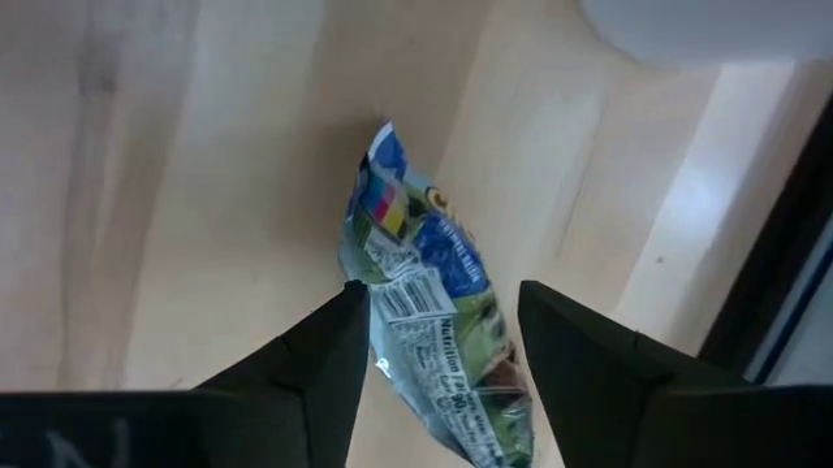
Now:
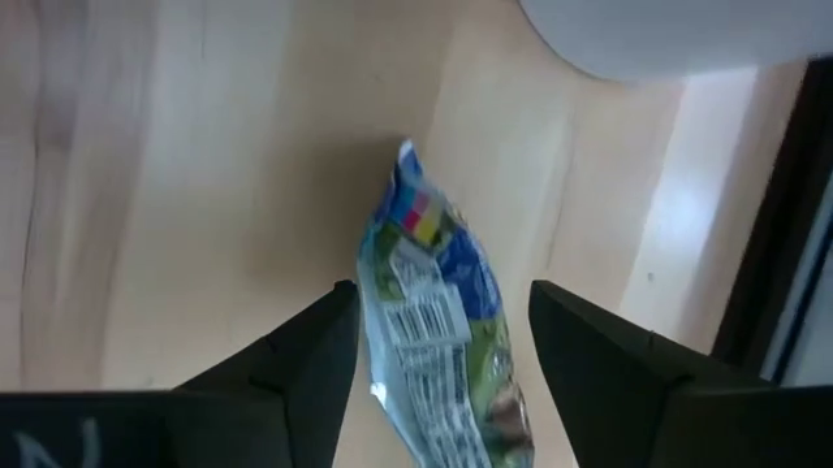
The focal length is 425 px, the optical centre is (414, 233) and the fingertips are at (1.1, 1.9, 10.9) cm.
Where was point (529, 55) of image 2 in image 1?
[567, 32]
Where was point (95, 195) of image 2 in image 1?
[137, 141]
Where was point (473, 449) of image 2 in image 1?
[471, 408]
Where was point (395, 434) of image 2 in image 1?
[399, 400]
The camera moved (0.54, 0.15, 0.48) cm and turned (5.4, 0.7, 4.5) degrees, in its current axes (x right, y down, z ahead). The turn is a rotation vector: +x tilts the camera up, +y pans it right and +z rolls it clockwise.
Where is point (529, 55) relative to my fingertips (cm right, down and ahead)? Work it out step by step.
In image 1: (567, 32)
Lens distortion: small, but the point shifts too little to triangulate reliably
Estimated depth ≈ 13.1 cm
Right of the camera = (x - centre x) · depth / focal length = (529 - 414) · 13.1 / 425 = 3.5 cm
Down from the camera = (y - centre y) · depth / focal length = (55 - 233) · 13.1 / 425 = -5.5 cm
Offset = (right, down, depth) - fingertips = (3.5, -5.5, 13.1) - (1.1, 1.9, 10.9) = (2.4, -7.4, 2.2) cm
Would the fingertips close on that exact spot? no
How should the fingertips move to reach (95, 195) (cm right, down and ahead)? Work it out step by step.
In image 1: (137, 141)
Lens distortion: small
Corrected for the turn = (137, 141) rotated by (-5.4, -0.7, -4.5) degrees = (129, 204)
Disparity in x = 129 - 95 = 34 px
Pixels from centre = 129 - 414 = -285 px
Depth = (focal length · move right - pixels from centre · move ahead) / disparity = (425 · 0.54 - (-285) · 0.48) / 34 = (229.5 - (-136.8)) / 34 = 366.3 / 34 = 10.8 cm
Right of the camera = (x - centre x) · depth / focal length = (95 - 414) · 10.8 / 425 = -8.1 cm
Down from the camera = (y - centre y) · depth / focal length = (195 - 233) · 10.8 / 425 = -1.0 cm
Offset = (right, down, depth) - fingertips = (-8.1, -1.0, 10.8) - (1.1, 1.9, 10.9) = (-9.2, -2.9, -0.1) cm
Would the fingertips close on that exact spot? no
